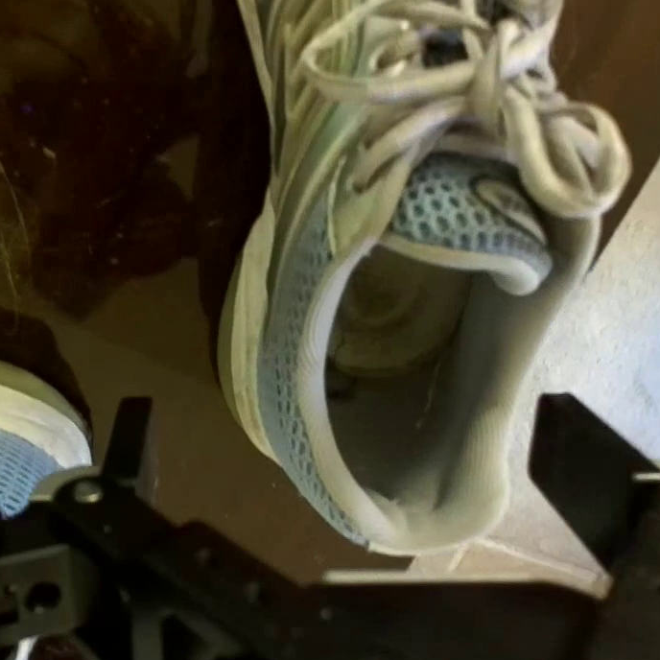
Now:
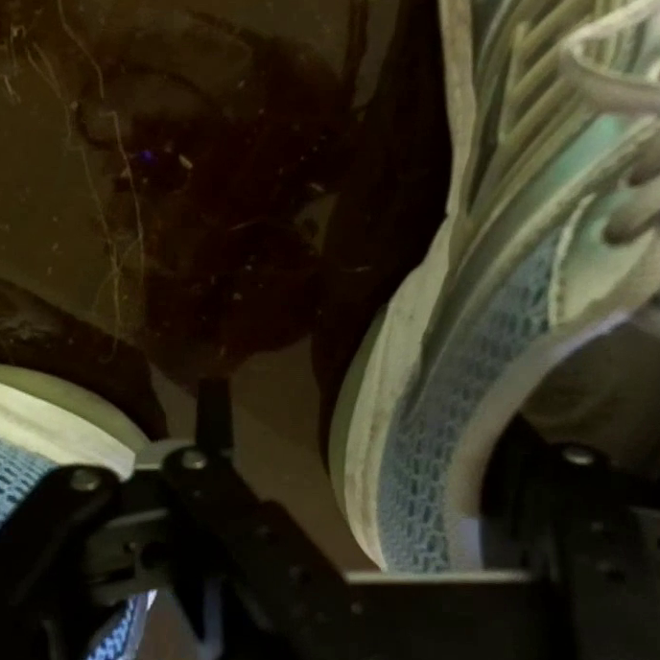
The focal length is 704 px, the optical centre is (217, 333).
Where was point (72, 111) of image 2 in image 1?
out of view
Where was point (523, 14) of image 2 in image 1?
[287, 17]
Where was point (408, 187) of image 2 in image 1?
[241, 148]
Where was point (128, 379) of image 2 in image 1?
[33, 345]
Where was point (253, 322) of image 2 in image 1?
[132, 280]
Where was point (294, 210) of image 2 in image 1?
[149, 181]
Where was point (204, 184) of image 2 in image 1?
[69, 169]
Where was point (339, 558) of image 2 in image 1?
[237, 464]
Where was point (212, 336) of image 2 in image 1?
[99, 297]
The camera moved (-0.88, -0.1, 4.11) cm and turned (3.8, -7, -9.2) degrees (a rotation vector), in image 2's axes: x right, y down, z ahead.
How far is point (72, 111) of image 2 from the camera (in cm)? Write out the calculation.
Match in image 1: out of view, so can't triangulate
Depth ~ 20.0 cm
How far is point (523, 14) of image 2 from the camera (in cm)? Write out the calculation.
Match in image 1: (287, 17)
Lens distortion: small
With the camera's turn undone = (287, 17) rotated by (-3.8, 7, 9.2) degrees = (418, 87)
Disparity in x = 418 - 523 = -105 px
Pixels from centre = 418 - 217 = 201 px
Depth = (focal length * move right - pixels from centre * move ahead) / disparity = (704 * (-0.88) - 201 * 4.11) / (-105) = (-619.52 - 826.11) / (-105) = -1445.63 / (-105) = 13.8 cm
